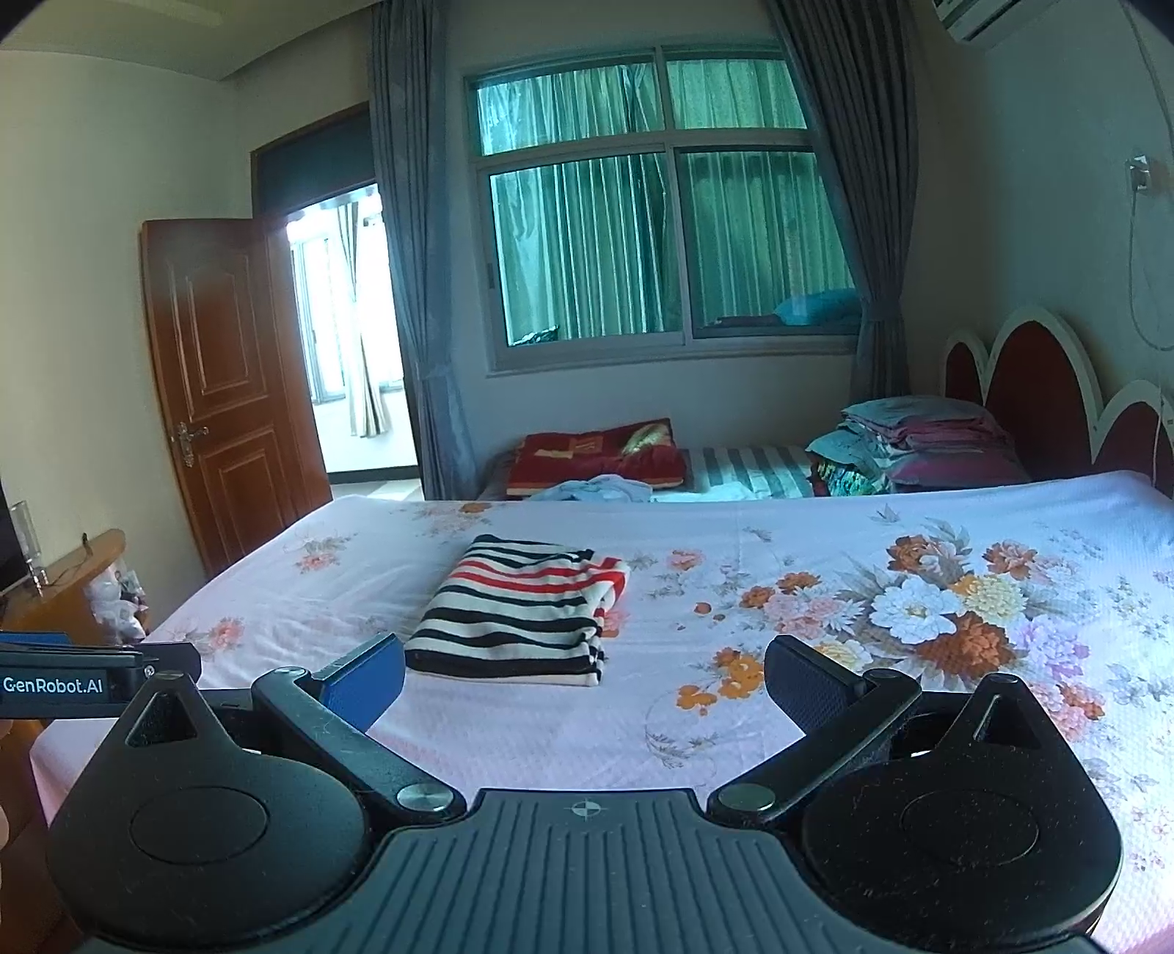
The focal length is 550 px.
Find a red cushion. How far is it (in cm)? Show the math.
Pixel: (637, 452)
Edge pixels: (513, 465), (679, 452)
Size in pixels = √((679 − 513)² + (465 − 452)²) = 167 px
Actual size ≈ 59.2 cm
Depth = focal length × actual size ÷ size in pixels = 550 × 59.2 ÷ 167 = 195.0 cm
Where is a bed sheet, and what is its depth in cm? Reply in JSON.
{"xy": [360, 561], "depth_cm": 83.5}
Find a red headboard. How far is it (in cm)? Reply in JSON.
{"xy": [1037, 382], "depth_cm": 123.7}
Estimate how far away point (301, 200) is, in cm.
217.0
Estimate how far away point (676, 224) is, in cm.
204.7
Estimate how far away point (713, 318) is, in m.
2.245
